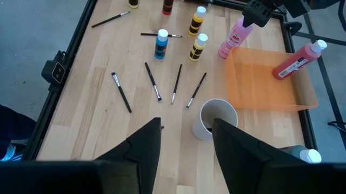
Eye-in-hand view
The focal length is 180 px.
Question: how wide the red bottle near x=297, y=60 is? Use centimeters.
Answer: approx. 4.4 centimeters

Question: What's the distance to the red bottle near x=297, y=60 from the camera position? Use centimeters.
Answer: approx. 51.5 centimeters

